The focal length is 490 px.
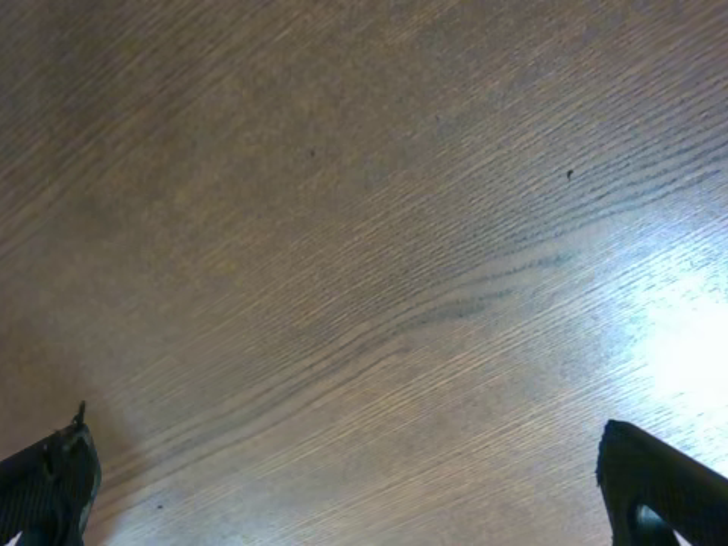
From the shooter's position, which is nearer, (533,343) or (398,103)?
(398,103)

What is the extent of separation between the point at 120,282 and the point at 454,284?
7.25 inches

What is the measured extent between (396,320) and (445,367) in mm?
39

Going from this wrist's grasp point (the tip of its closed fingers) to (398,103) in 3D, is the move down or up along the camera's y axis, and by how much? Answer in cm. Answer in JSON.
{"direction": "up", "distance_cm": 11.6}

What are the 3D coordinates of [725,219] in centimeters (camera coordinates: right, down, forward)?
(17.7, -2.6, 25.0)

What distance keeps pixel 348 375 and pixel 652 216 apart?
0.582 ft

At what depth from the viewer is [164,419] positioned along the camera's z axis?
0.29 meters

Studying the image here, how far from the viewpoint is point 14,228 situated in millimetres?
261

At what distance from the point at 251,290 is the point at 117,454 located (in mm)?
145

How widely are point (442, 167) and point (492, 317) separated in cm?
8.5

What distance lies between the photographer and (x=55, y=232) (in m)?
0.26

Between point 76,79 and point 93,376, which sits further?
point 93,376

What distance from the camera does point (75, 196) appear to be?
0.26 m

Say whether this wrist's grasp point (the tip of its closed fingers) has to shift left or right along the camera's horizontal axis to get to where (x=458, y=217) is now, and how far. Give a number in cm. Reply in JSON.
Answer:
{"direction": "right", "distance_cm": 5.4}

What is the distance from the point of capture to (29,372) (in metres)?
0.29

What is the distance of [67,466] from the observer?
8.2 centimetres

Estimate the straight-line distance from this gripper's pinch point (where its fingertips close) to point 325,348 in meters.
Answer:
0.18

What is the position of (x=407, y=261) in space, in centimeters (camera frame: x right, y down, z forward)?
(2.2, -0.6, 26.0)

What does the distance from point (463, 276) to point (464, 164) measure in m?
0.06

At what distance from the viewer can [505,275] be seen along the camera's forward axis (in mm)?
261

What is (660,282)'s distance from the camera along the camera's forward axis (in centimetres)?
26.0

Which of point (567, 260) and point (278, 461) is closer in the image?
point (567, 260)

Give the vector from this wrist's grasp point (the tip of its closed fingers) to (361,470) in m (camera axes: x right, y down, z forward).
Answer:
(0.004, 0.086, 0.204)

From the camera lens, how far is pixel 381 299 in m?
0.27

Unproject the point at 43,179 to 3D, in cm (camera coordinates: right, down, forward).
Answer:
(-17.2, -5.0, 25.2)
